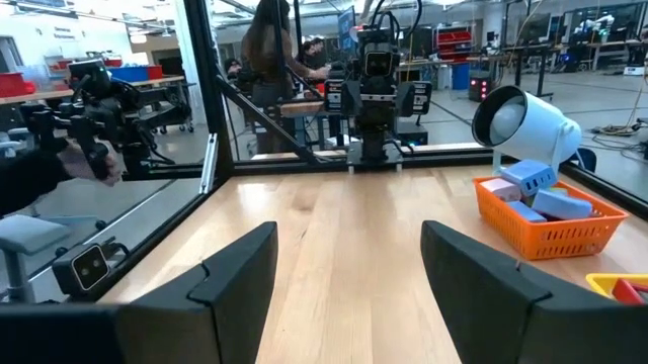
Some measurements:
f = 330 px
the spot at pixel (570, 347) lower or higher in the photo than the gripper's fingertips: lower
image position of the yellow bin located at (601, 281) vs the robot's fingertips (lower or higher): lower
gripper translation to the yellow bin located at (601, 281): 0.22 metres right, 0.12 metres down and 0.13 metres forward
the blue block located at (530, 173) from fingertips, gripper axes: 0.27 metres right, 0.09 metres down and 0.33 metres forward
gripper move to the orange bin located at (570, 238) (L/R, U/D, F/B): 0.28 metres right, 0.14 metres down and 0.23 metres forward
